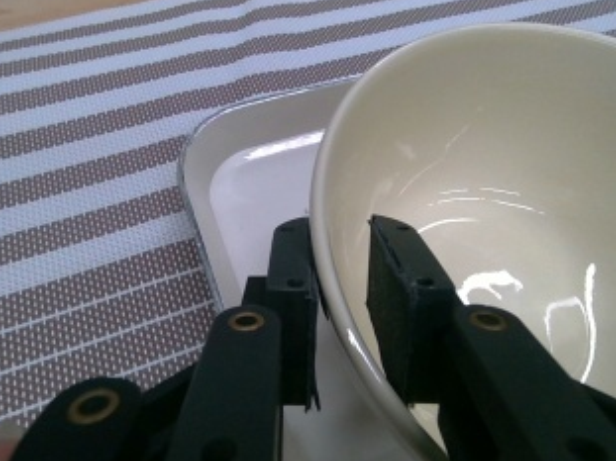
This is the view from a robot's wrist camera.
3D dist the point at column 214, row 26 to the point at column 329, row 115	8.0 cm
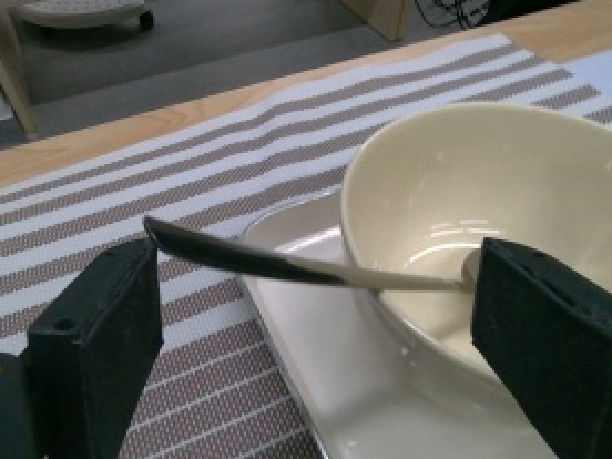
3D dist the point at column 575, row 262 to the point at column 67, row 302	19.4 cm
